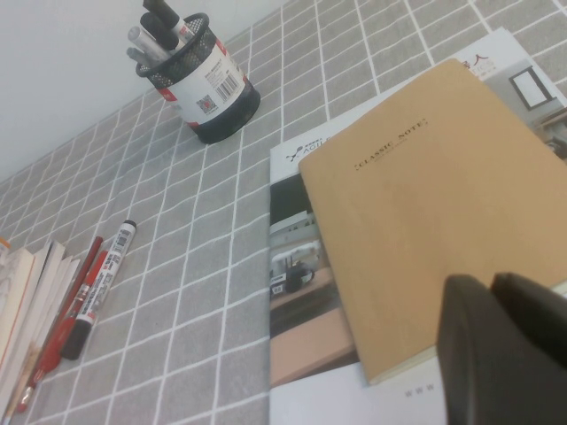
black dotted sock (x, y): Not in view.
depth to the spot at column 244, row 299: 0.38 m.
